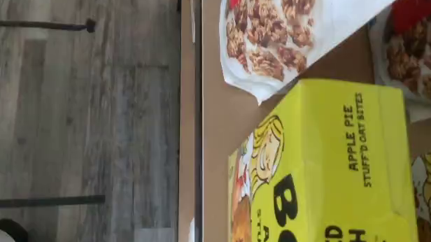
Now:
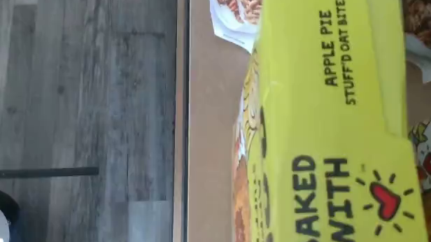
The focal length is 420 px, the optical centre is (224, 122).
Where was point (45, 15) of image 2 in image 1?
[54, 49]
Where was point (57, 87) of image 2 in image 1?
[65, 118]
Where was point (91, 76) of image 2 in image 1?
[98, 107]
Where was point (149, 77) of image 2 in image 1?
[154, 108]
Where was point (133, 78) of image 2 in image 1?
[138, 109]
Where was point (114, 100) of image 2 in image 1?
[120, 130]
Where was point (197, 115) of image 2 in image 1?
[211, 154]
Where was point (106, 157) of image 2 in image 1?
[112, 185]
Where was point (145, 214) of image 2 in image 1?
[150, 241]
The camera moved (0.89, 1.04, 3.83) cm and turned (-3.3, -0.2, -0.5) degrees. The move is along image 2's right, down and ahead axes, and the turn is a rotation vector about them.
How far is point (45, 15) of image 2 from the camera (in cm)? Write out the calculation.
Match in image 1: (54, 49)
Lens distortion: small
With the camera's turn undone = (54, 49) rotated by (3.3, 0.2, 0.5) degrees = (54, 22)
Disparity in x = 54 - 45 = 9 px, too small to triangulate
Estimated depth ≈ 106.3 cm
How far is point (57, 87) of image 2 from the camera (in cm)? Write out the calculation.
Match in image 1: (65, 118)
Lens distortion: small
With the camera's turn undone = (65, 118) rotated by (3.3, 0.2, 0.5) degrees = (66, 92)
Disparity in x = 66 - 57 = 9 px, too small to triangulate
Estimated depth ≈ 101.7 cm
